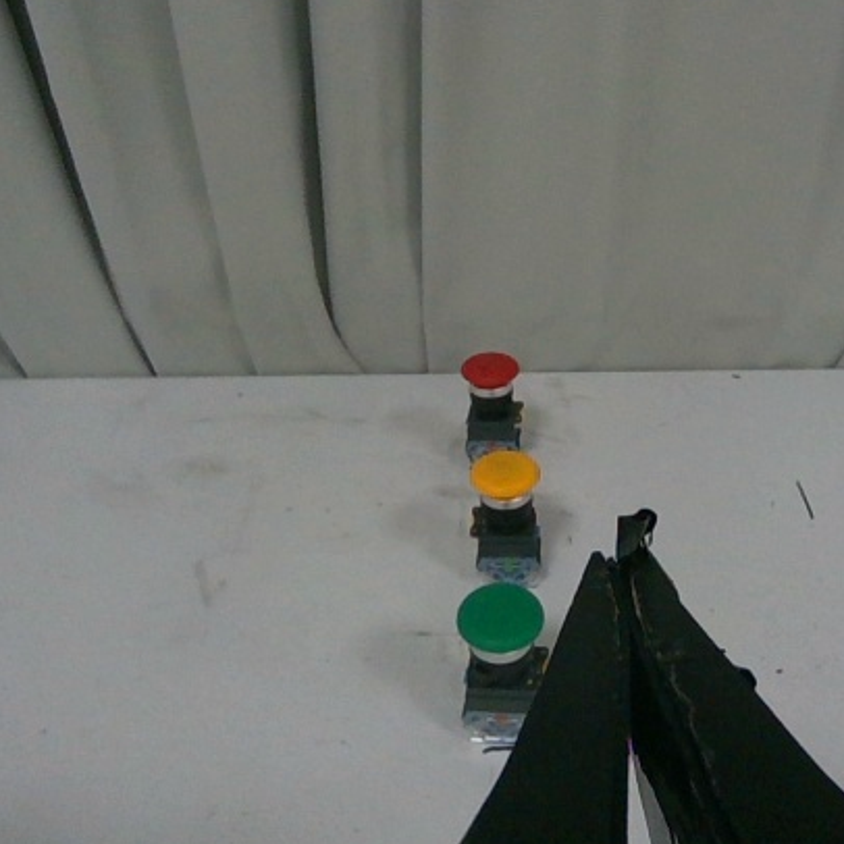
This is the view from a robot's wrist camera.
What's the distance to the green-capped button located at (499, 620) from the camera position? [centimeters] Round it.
around 36 cm
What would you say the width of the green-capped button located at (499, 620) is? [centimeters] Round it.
around 4 cm
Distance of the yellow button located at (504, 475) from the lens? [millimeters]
around 448 mm
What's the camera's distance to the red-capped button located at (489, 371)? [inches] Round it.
around 22 in
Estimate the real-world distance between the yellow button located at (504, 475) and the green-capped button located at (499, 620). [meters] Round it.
around 0.10 m
